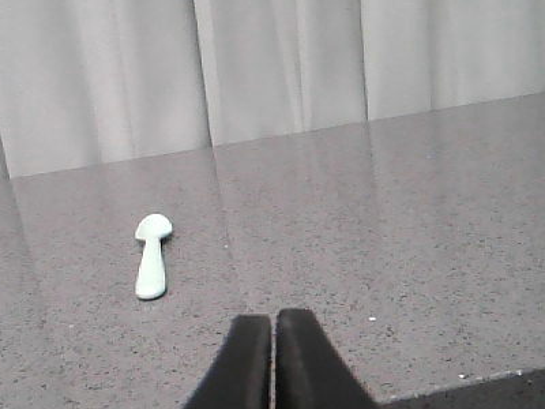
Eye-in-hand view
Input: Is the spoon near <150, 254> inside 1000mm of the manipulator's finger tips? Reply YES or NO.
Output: YES
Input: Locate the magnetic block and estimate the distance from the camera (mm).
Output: no magnetic block visible
